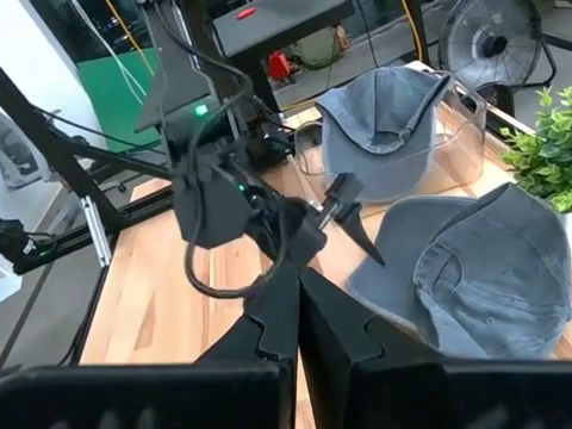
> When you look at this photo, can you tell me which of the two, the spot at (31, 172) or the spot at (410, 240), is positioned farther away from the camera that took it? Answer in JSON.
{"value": "spot at (31, 172)"}
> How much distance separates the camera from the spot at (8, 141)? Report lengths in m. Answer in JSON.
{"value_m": 2.70}
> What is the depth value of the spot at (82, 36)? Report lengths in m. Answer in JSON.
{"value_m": 3.32}
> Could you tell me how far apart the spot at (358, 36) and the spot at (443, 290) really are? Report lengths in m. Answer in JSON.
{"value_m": 3.62}
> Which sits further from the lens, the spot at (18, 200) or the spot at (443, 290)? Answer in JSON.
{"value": "spot at (18, 200)"}
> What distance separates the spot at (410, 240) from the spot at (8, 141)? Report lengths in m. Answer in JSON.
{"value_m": 3.16}
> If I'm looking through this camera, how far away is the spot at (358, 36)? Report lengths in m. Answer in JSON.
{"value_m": 3.59}
